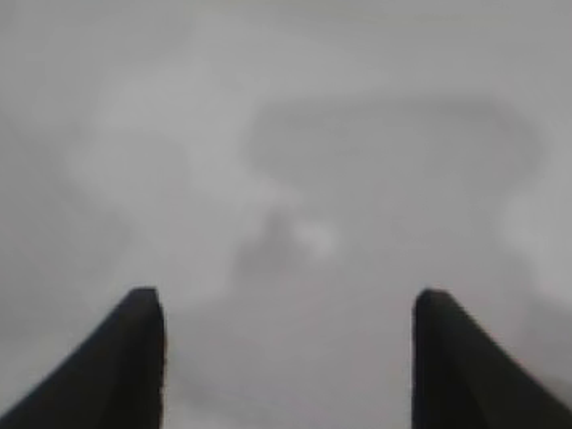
Give the depth of the spot at (298, 50) relative to the camera.
(1) 0.28 meters (2) 0.19 meters
1
Depth-wise, which is further back, the spot at (437, 204) or the spot at (474, 378)?
(1) the spot at (437, 204) (2) the spot at (474, 378)
1
The spot at (39, 155) — depth?
(1) 0.14 meters (2) 0.29 meters
2
Checking: how far is the spot at (469, 240) from my camera right now?
(1) 0.27 meters (2) 1.24 meters (3) 0.58 meters (4) 2.65 meters
1
Between the spot at (474, 378) and the spot at (298, 50), what's the distance?
(1) 0.14 meters (2) 0.20 meters (3) 0.28 meters (4) 0.40 meters
2
